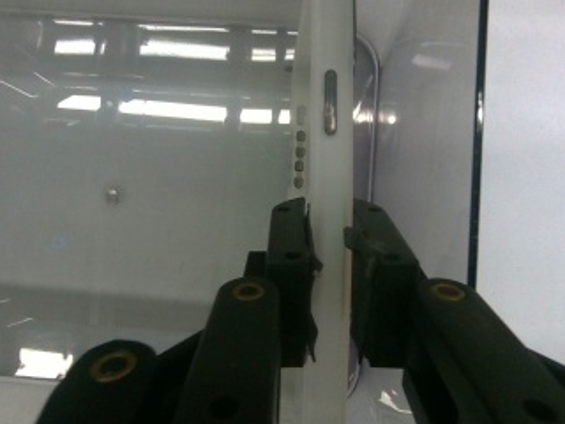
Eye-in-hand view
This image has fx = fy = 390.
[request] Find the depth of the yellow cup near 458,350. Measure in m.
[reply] no yellow cup in this image
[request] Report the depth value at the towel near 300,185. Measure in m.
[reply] no towel in view
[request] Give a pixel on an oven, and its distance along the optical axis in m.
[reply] not visible
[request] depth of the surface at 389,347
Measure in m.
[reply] 0.079
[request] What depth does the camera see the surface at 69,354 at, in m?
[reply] 0.169
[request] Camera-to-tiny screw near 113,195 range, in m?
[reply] 0.171
